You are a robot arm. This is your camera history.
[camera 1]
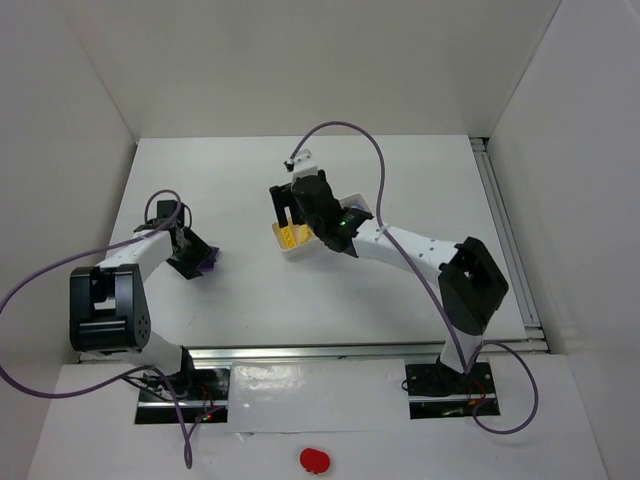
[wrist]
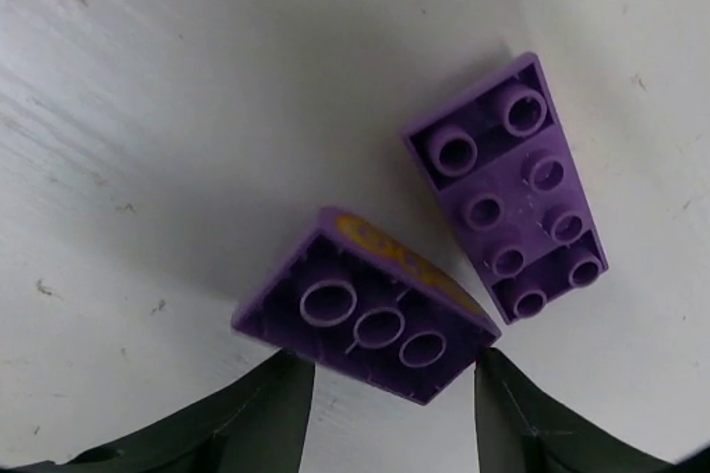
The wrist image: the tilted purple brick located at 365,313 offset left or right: 3mm left.
